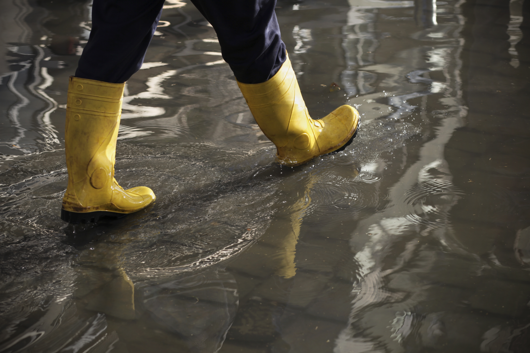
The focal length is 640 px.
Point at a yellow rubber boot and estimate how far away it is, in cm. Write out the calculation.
Position in the image: (96, 155)
Edges: (88, 80), (101, 216)
Size in the image = √((101 − 88)² + (216 − 80)²) = 137 px
Physical size ≈ 35.3 cm
Depth = focal length × physical size ÷ size in the image = 640 × 35.3 ÷ 137 = 164.9 cm
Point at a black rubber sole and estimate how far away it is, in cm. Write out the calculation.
Position in the image: (89, 216)
Edges: (61, 217), (126, 215)
Size in the image = √((126 − 61)² + (217 − 215)²) = 65 px
Physical size ≈ 17.1 cm
Depth = focal length × physical size ÷ size in the image = 640 × 17.1 ÷ 65 = 168.4 cm
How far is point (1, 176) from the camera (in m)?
1.91
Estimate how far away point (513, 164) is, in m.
1.88
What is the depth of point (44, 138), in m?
2.17
